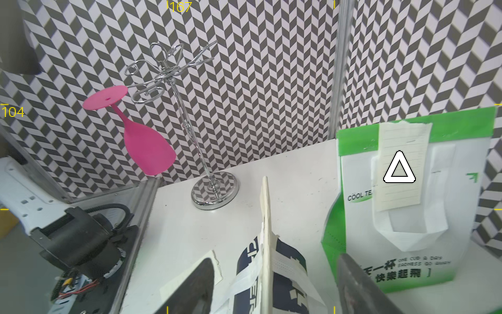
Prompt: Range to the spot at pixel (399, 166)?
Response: 22.3 cm

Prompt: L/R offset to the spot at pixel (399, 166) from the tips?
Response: Right 16.9 cm

